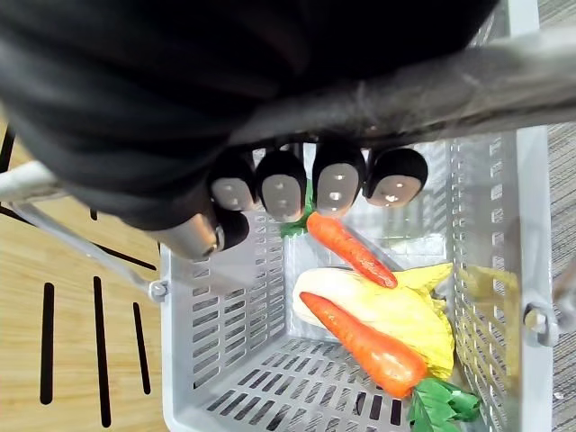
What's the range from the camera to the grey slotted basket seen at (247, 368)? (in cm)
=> Close to 29 centimetres.
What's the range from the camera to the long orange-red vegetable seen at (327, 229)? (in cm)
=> Close to 34 centimetres.
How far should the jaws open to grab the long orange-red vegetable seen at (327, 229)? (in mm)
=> roughly 28 millimetres
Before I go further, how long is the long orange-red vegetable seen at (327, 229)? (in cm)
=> close to 13 centimetres
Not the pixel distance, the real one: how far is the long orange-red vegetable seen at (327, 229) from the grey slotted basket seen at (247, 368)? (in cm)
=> roughly 18 centimetres
